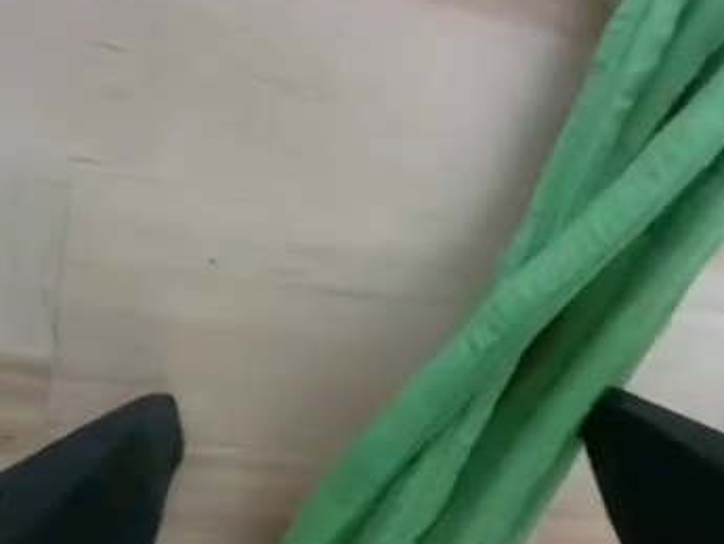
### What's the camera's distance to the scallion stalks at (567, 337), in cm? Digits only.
11.2

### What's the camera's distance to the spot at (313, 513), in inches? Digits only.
4.1

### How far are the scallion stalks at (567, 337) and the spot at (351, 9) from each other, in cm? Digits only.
6.0

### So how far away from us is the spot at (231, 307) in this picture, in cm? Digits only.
10.1

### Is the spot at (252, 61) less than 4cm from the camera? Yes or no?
No.

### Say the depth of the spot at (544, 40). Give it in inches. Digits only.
4.2

